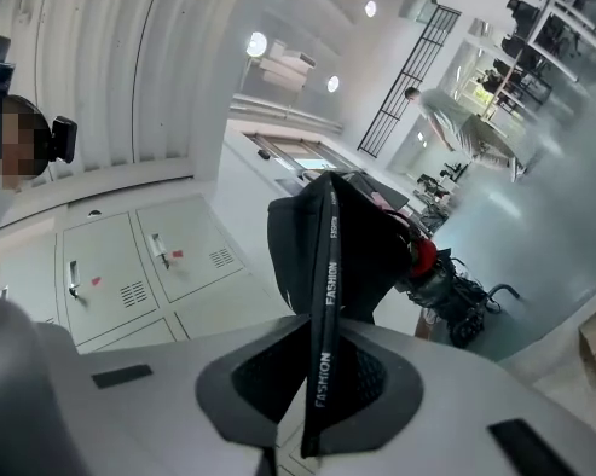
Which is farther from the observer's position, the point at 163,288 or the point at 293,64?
the point at 293,64

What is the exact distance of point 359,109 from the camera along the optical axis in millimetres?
5061

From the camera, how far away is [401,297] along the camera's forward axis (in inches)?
57.82

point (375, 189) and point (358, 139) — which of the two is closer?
point (375, 189)

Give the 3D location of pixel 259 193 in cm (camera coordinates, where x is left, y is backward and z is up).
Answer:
(39.6, -181.9, 44.5)

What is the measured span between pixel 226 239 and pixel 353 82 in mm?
6777

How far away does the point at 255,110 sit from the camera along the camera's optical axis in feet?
12.129

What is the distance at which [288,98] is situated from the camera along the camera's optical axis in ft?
14.263

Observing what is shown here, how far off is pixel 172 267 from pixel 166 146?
147.7cm

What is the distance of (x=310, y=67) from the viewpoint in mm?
3530

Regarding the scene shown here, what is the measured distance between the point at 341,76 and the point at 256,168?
5261 millimetres

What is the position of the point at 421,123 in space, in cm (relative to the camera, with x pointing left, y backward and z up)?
(-384.4, -442.5, 364.7)

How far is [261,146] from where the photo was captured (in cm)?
366.3

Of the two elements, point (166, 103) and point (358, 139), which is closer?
point (166, 103)

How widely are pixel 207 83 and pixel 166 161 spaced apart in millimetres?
784

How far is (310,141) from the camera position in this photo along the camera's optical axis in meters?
5.344

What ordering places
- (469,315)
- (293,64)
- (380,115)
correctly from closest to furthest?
1. (469,315)
2. (293,64)
3. (380,115)

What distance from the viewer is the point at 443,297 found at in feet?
2.530

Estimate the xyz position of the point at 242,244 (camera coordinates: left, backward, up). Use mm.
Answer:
(396, -1289, -48)

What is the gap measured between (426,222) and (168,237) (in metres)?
4.661

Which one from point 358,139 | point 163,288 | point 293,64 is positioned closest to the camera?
point 163,288

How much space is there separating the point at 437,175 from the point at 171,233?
7.178 m

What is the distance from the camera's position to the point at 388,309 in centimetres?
130.9
